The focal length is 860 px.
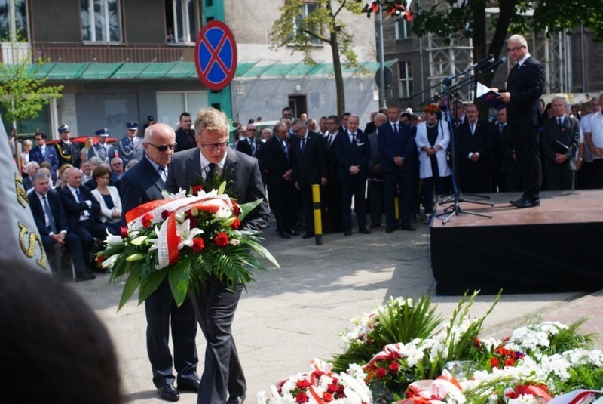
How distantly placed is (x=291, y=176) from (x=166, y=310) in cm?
951

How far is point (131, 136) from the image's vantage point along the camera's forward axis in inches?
798

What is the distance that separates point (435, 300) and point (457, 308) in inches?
188

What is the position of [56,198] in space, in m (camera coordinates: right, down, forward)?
(-3.46, -0.05, 12.15)

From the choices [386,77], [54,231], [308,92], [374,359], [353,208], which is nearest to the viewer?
[374,359]

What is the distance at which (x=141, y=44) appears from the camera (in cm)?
3544

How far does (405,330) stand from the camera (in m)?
4.98

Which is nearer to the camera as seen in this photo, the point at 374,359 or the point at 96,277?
the point at 374,359

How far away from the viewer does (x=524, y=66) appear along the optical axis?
9852mm

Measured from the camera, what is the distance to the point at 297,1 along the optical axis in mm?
30078

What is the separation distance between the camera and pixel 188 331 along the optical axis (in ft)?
22.3

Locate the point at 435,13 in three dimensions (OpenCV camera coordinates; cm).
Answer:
(292, -410, 1875)

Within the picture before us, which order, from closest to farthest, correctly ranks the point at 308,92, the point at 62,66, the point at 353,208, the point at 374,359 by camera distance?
1. the point at 374,359
2. the point at 353,208
3. the point at 62,66
4. the point at 308,92

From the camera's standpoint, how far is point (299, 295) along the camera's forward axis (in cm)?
1017

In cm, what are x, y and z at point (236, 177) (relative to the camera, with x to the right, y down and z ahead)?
(-47, -18, 623)

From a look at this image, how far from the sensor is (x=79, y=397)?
101 centimetres

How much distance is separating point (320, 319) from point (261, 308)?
973 millimetres

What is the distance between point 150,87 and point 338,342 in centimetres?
2930

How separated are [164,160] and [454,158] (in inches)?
198

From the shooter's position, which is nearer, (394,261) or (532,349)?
(532,349)

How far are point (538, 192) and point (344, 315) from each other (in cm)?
358

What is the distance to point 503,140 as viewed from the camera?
1523 centimetres

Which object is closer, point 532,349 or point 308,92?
point 532,349
